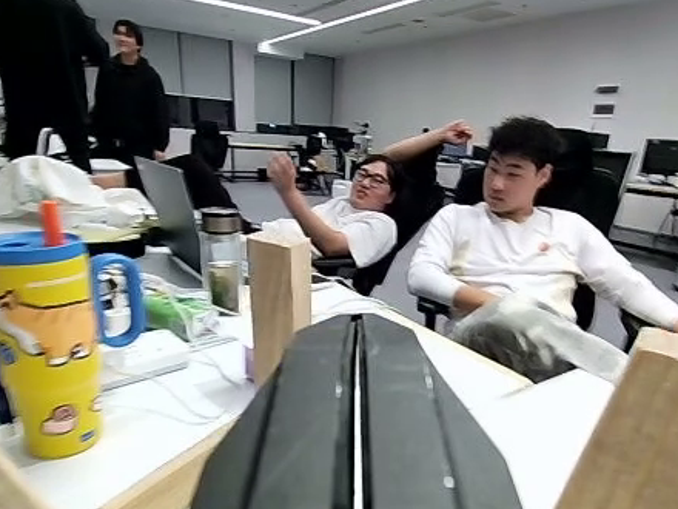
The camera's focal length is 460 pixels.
1. Checking: how far is the spot at (154,386) from my camera right now, in cm?
54.2
2. Checking: how far is the spot at (594,273) from my camera right now, in cm?
115.6
3. Checking: how far is the spot at (573,283) from my camera right now, in cm?
117.3
4. Checking: how far is the spot at (174,313) from my camera right now, in cm?
66.3
5. Checking: how far is the spot at (557,272) from my camera right now, in cm?
117.2
6. Checking: how far is the spot at (73,244) from my camera right now, in cm?
40.3
